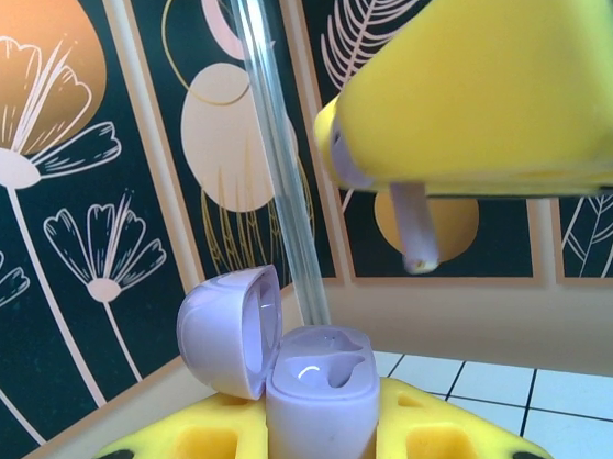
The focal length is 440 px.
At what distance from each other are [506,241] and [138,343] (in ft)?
1.813

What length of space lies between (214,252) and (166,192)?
12.5 cm

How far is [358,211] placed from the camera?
0.783m

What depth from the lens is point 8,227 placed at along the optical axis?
46.4cm

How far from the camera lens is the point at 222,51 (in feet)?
2.426

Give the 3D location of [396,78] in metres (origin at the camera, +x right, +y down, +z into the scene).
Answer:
(0.013, -0.022, 0.063)

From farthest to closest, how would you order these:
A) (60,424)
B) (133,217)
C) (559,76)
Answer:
(133,217)
(60,424)
(559,76)

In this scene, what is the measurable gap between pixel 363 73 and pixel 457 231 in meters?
0.672

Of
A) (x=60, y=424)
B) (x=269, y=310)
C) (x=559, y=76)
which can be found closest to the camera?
(x=559, y=76)

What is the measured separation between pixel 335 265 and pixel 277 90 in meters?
0.342

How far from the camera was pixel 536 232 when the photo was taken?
0.629 meters

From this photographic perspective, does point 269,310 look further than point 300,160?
No

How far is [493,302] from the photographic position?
2.260 ft

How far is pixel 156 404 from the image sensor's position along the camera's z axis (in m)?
0.592

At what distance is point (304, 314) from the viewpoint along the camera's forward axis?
880 mm

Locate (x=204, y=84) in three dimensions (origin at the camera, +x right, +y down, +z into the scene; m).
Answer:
(-0.162, -0.232, 0.705)

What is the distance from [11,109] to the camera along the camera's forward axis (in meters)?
0.475

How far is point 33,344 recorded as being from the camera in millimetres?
475

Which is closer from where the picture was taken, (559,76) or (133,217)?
(559,76)

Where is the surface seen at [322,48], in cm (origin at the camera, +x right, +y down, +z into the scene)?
(2.7, -30.1, 73.3)

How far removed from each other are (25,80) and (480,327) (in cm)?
71.9

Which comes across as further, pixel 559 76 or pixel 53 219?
pixel 53 219

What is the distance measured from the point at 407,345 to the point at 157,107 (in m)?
0.581
